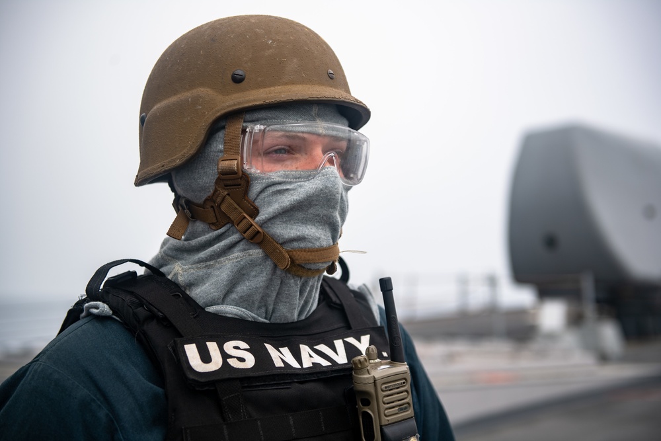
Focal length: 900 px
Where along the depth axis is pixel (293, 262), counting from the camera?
Approximately 39.6 in.
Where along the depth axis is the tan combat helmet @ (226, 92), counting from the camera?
Approximately 41.4 in.
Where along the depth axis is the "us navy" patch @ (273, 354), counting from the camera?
Approximately 38.4 in.
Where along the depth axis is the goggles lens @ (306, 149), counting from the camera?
Approximately 40.6 in.
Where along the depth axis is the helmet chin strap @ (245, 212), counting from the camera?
Approximately 39.7 in.
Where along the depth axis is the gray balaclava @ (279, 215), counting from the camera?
Approximately 39.7 in.
